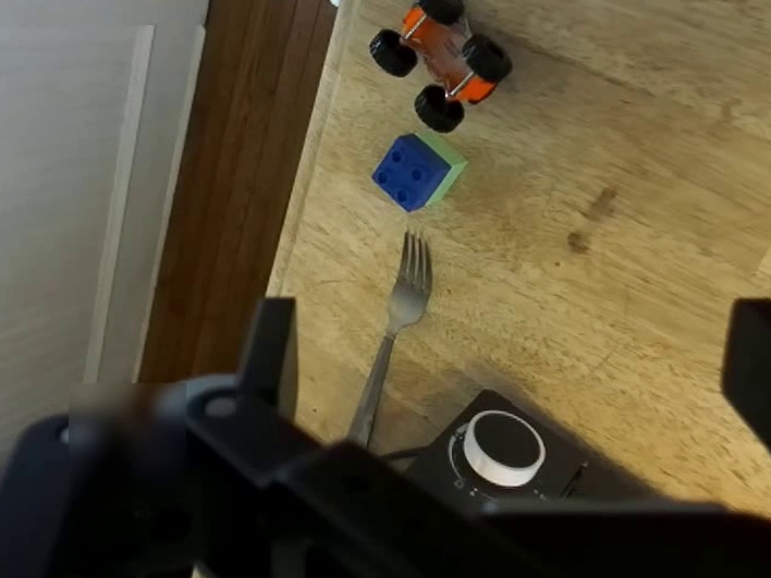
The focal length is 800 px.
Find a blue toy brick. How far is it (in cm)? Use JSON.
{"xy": [408, 176], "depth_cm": 45.7}
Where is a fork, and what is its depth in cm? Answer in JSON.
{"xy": [408, 296], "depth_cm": 52.9}
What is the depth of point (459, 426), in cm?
46.1
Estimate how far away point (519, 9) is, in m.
0.439
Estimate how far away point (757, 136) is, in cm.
38.7
